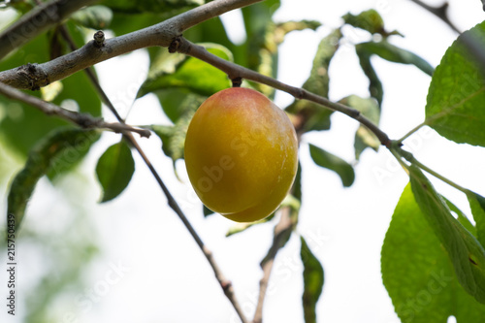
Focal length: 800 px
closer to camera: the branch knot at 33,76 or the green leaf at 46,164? The branch knot is nearer the lens.
